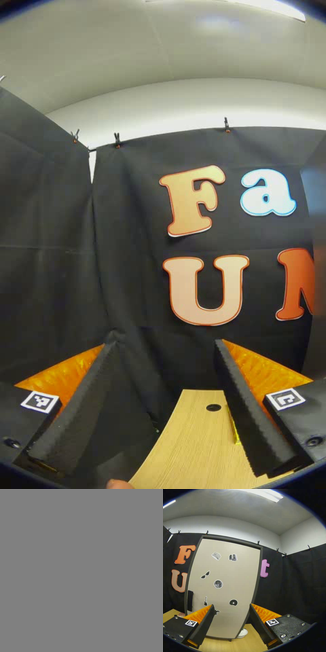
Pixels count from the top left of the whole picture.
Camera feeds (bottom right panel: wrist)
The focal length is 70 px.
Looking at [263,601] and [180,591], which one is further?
[263,601]

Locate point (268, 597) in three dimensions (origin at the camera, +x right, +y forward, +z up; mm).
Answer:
(411, 1091, -499)

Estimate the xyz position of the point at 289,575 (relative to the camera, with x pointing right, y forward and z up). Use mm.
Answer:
(675, 941, -75)

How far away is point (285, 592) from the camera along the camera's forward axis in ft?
2.93

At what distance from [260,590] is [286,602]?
45.8 cm

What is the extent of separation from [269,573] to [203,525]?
159.5cm

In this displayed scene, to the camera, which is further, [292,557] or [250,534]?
[250,534]

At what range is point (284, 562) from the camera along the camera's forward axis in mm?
1104

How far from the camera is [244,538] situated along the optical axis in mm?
1207

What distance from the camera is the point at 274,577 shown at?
116.1cm

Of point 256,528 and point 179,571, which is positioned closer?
point 179,571

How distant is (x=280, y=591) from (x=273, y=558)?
2.130 ft

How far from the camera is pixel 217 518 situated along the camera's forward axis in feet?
3.60

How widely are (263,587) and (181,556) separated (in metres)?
1.38

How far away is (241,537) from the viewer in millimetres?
1191

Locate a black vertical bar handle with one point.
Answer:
(190, 601)

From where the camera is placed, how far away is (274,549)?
1431 mm

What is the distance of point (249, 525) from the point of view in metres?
1.30

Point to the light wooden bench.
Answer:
[230,645]
